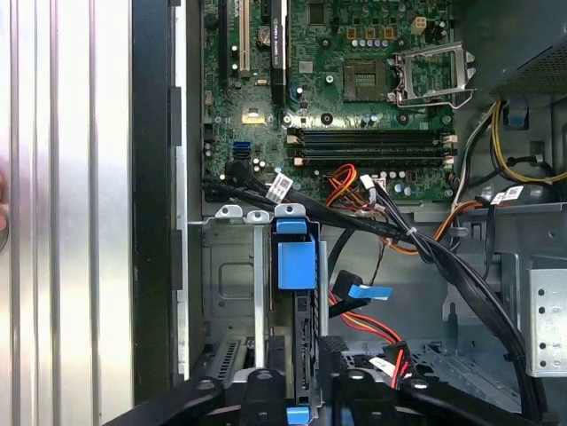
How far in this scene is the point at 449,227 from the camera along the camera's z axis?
1.063 feet

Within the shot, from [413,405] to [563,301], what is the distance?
148mm

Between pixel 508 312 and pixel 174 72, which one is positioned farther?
pixel 508 312

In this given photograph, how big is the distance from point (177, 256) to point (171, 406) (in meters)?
0.099

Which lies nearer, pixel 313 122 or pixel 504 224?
pixel 504 224

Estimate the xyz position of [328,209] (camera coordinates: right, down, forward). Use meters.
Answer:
(0.036, -0.005, 0.267)

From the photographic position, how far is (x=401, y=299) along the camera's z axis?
1.170 feet

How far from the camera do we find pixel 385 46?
34.0 cm

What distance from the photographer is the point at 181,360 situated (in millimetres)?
186

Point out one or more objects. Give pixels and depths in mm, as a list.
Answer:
- disk (298, 264): 198 mm

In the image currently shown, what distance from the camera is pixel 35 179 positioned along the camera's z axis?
1.160 feet

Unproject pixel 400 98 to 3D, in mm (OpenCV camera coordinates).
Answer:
(115, -114, 338)

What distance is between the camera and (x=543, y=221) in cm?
22.9

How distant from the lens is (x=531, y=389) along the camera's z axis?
21.4cm

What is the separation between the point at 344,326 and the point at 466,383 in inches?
4.69

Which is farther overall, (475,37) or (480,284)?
(475,37)

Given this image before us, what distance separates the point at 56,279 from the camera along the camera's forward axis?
0.353 m

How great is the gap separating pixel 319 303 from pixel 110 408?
0.921 feet
